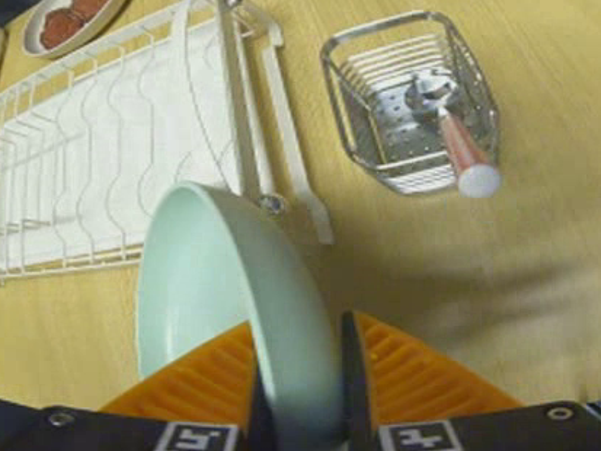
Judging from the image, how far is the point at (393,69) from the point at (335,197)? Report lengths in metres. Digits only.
0.118
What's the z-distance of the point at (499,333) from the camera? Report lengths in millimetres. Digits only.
283
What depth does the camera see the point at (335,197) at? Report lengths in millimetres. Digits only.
349
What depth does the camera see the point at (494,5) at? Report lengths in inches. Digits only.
12.8
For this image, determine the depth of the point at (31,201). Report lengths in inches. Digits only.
19.2
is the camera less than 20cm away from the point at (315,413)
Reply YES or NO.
YES.
